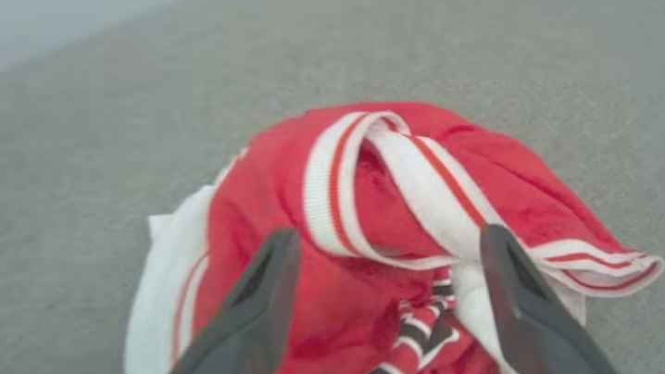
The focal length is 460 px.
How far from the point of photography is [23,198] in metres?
0.26

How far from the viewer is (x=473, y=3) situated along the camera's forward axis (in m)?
0.32

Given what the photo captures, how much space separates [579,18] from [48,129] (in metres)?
0.36

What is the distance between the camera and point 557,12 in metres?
0.31

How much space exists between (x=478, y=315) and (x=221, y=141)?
0.18 m

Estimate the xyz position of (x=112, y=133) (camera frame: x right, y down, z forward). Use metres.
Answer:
(-0.126, -0.031, 0.280)

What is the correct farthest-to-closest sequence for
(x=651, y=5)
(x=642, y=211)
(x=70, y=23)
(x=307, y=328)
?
(x=70, y=23) → (x=651, y=5) → (x=642, y=211) → (x=307, y=328)

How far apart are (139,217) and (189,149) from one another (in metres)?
0.04

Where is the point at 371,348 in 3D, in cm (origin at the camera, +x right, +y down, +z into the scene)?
(1.3, 5.3, 15.1)

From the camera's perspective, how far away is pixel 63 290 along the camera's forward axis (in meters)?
0.24

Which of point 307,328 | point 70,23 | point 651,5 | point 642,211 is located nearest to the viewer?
point 307,328

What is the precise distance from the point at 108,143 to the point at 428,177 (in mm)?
204

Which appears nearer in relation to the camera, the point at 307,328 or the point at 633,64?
the point at 307,328

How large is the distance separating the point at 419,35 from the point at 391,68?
38 mm

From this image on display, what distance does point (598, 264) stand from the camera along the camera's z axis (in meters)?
0.17

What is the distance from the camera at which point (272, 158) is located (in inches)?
6.52

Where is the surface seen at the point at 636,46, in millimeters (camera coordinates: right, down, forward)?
(220, -102, 298)

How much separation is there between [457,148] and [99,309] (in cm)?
18.1

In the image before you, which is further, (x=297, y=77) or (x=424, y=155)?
(x=297, y=77)

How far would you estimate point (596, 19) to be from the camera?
311mm

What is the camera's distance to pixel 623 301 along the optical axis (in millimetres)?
223

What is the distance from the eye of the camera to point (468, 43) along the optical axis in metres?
0.30
